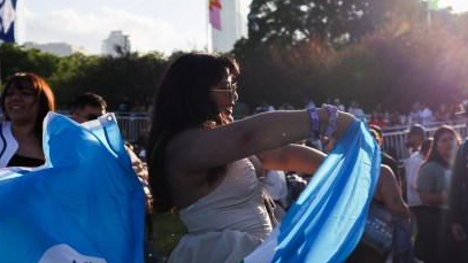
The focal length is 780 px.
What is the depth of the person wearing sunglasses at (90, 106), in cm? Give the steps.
Edge pixels: (71, 107), (106, 107)
Actual size ≈ 26.8 cm
Size in pixels = 106 - 71 = 35 px
Distance = focal length * actual size / size in pixels = 780 * 26.8 / 35 = 597.3 cm
